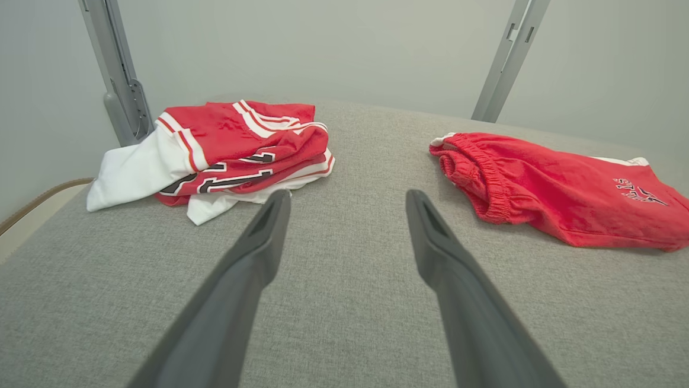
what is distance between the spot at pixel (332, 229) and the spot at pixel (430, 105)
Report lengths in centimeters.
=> About 66.6 cm apart.
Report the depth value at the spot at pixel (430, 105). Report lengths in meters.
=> Roughly 0.808 m from the viewpoint.
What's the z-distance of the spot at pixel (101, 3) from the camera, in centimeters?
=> Somewhere near 64.4 cm.
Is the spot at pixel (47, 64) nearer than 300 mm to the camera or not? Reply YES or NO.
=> NO
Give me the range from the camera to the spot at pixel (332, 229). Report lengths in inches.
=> 10.2 in or so.
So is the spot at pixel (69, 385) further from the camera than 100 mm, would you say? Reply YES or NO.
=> YES
